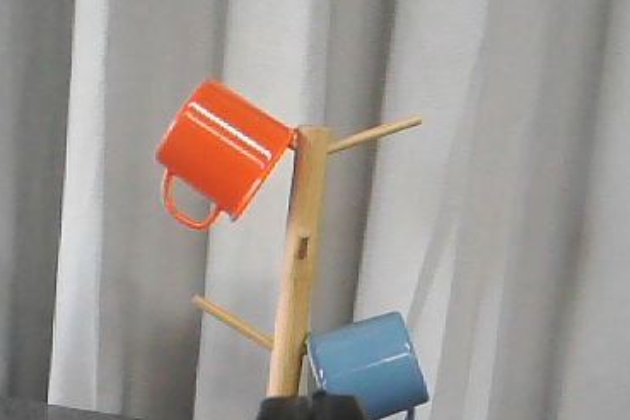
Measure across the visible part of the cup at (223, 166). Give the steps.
True size ~ 6.6 cm
Endpoints: (169, 130), (256, 188)
Apparent size = sqrt((256 - 169)**2 + (188 - 130)**2) = 105 px
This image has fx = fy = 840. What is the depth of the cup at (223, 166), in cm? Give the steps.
Distance from the camera = focal length * true size / apparent size = 840 * 6.6 / 105 = 52.8 cm
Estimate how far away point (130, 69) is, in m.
0.70
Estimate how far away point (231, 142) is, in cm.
52.7
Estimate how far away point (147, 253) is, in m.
0.75
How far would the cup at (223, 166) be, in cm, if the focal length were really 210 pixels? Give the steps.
Distance from the camera = focal length * true size / apparent size = 210 * 6.6 / 105 = 13.2 cm
